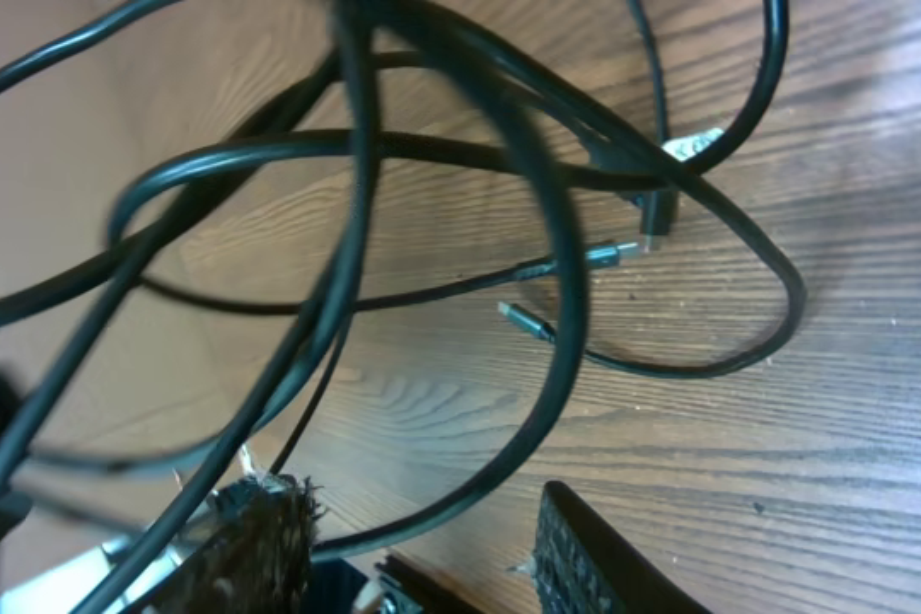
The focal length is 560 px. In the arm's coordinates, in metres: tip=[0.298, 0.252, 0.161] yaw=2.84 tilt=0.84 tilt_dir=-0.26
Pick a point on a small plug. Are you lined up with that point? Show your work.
Small plug: at (534, 326)
Where the gripper would land, going straight down: (786, 264)
Offset right in the image ≈ -0.108 m
Offset up in the image ≈ -0.071 m
Image right, in the arm's axes = (cos(yaw), sin(yaw)) = (cos(2.84), sin(2.84)) = (-0.955, 0.297)
Image up, in the arm's axes = (-sin(yaw), cos(yaw)) = (-0.297, -0.955)
Move = offset right × image right + offset up × image up = -0.108 × (-0.955, 0.297) + (-0.071) × (-0.297, -0.955) = (0.124, 0.036) m
New position = tip + move = (0.298, 0.252) + (0.124, 0.036) = (0.422, 0.288) m
Distance to move = √(0.124² + 0.036²) = 0.129 m
Lined up (within 0.02 m)? 0.129 ≥ 0.02, so no
